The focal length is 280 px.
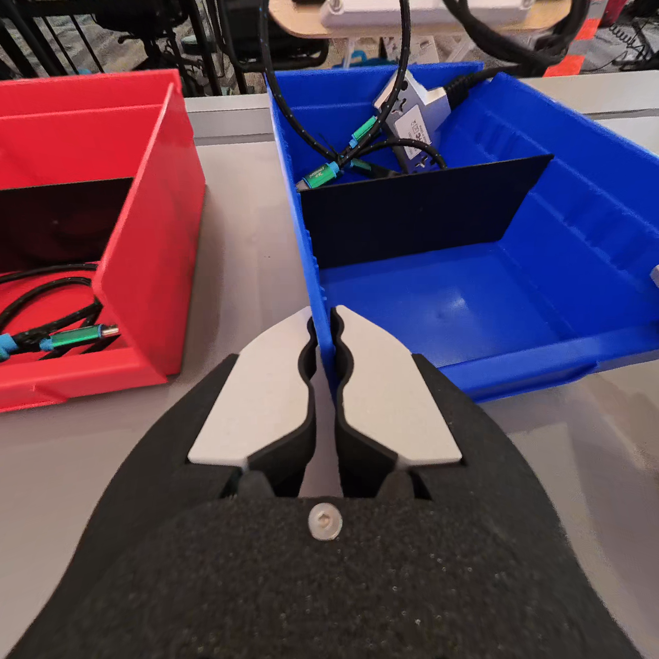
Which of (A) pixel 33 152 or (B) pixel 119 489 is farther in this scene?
(A) pixel 33 152

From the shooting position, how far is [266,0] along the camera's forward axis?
17.7 cm

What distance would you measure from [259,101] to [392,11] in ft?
0.944

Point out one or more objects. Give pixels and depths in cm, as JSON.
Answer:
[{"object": "red bin", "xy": [142, 221], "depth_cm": 16.7}, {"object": "blue bin", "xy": [588, 199], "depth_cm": 18.9}, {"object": "silver HDMI switch", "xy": [413, 121], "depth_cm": 27.3}, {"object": "black divider", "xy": [410, 217], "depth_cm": 22.5}]

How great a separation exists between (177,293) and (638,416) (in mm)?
338

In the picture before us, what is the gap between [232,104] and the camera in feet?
1.546

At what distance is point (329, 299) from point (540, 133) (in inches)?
8.29

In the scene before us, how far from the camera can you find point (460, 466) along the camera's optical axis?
0.202 feet

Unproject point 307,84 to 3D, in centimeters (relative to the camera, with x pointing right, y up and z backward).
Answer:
(-2.0, 22.3, -25.3)

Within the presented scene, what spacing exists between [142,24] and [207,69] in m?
0.435

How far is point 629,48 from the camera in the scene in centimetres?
256.1

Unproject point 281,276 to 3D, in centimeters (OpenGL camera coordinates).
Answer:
(-4.5, 5.0, -26.0)

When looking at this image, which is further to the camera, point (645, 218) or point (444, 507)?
point (645, 218)

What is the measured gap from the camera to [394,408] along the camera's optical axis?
0.247 ft

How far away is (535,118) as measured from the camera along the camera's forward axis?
8.68 inches

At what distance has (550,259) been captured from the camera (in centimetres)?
22.0

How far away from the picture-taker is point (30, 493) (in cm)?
16.8

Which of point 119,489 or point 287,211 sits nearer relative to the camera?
point 119,489
